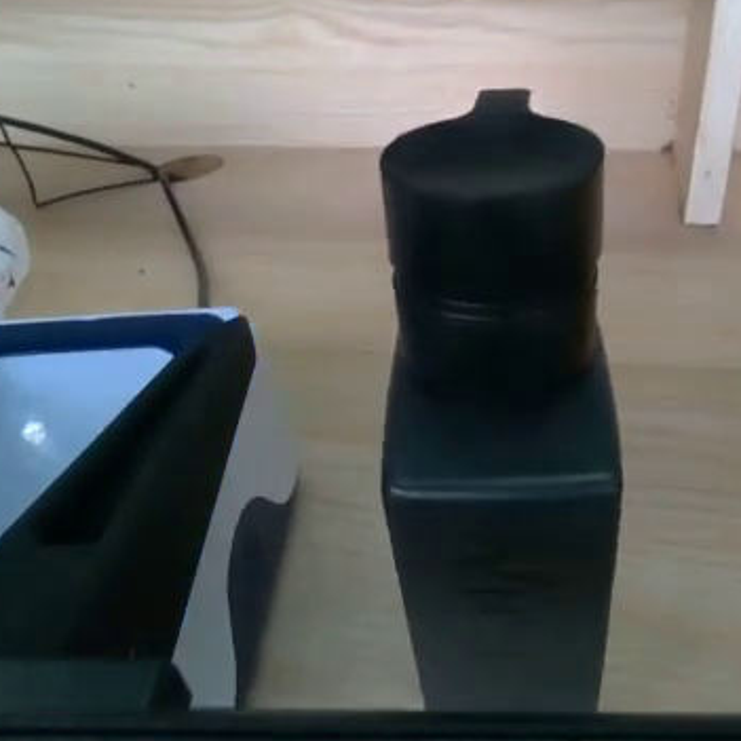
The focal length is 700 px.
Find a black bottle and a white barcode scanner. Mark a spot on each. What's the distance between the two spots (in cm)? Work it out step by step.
Black bottle: at (497, 408), depth ≈ 10.5 cm
White barcode scanner: at (11, 461), depth ≈ 16.8 cm
Difference across the image ≈ 11.6 cm
Depth difference = 16.8 − 10.5 = 6.3 cm
Straight-line distance = √(difference across the image² + depth difference²) = √(11.6² + 6.3²) = 13.2 cm
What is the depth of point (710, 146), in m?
0.345
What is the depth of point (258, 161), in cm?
47.6
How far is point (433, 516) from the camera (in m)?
0.097
